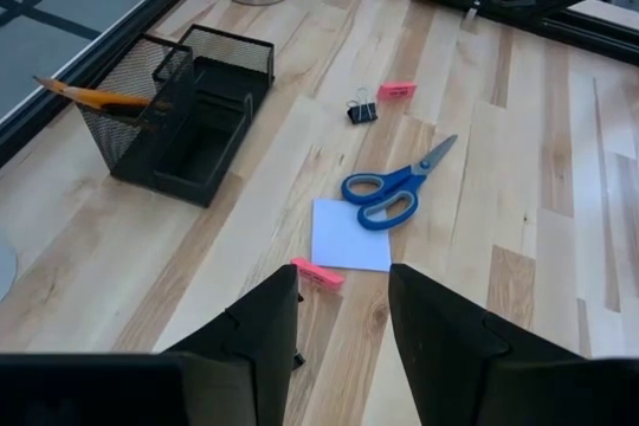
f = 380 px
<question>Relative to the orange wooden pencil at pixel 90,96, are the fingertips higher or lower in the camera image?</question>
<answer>lower</answer>
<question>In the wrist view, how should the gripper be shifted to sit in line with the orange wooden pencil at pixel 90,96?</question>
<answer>left 0.188 meters, then up 0.042 meters</answer>
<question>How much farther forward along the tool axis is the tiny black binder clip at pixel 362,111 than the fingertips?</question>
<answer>approx. 0.385 meters</answer>
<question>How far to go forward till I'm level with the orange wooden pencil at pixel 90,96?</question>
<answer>approx. 0.222 meters</answer>
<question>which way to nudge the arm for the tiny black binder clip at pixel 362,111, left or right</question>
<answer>right</answer>
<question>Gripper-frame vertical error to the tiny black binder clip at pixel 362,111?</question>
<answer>up 0.016 meters</answer>
